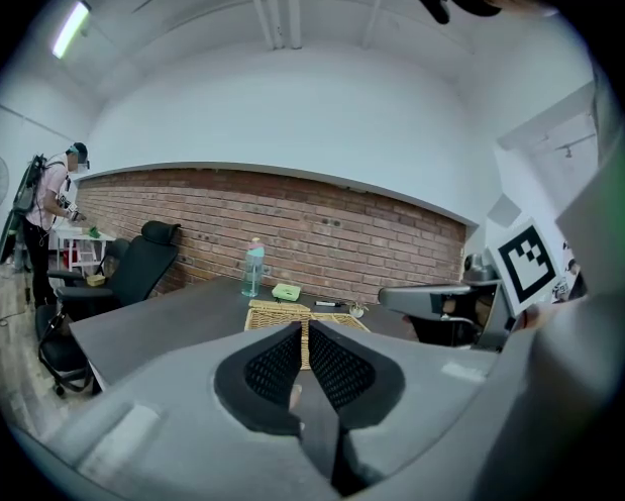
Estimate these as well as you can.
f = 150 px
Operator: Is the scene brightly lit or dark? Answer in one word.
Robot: Bright
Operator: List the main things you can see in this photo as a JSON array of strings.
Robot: ["table", "bottle", "woven basket", "green item", "office chair", "person", "brick wall", "black and white square marker", "ceiling light", "gripper"]
Operator: Out of the point @ <281, 316> and the spot at pixel <176, 269>, which one is the farther away?
Robot: spot at pixel <176, 269>
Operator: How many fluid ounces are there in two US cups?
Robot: There are 16 US fluid ounces in two US cups.
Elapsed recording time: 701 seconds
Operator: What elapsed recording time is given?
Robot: The elapsed recording time is 701 seconds.
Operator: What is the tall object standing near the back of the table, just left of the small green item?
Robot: It is a light blue, see-through bottle.
